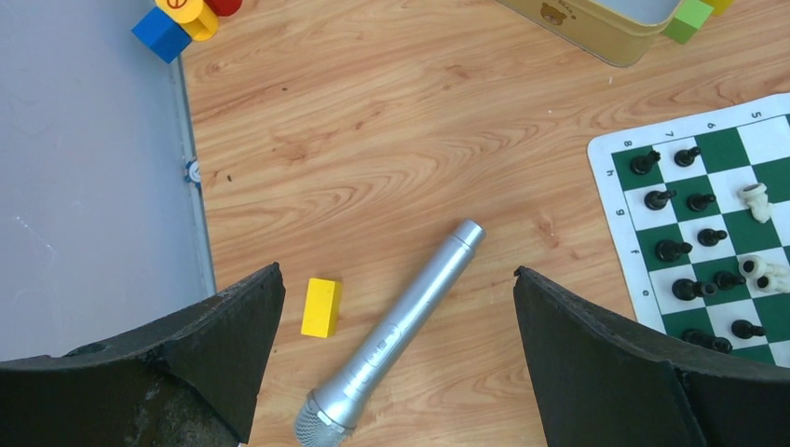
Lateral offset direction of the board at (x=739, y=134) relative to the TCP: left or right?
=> Right
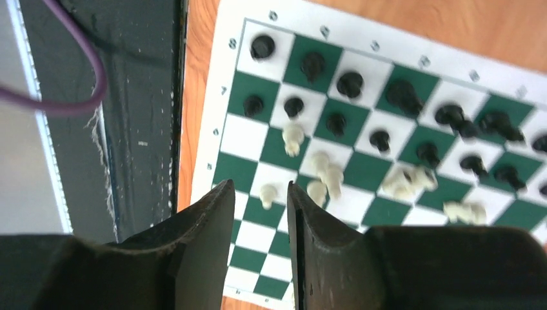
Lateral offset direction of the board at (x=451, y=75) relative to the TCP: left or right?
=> Right
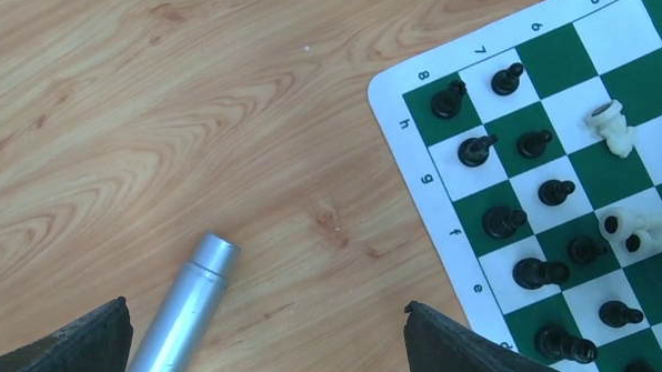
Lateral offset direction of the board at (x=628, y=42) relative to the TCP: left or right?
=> Right
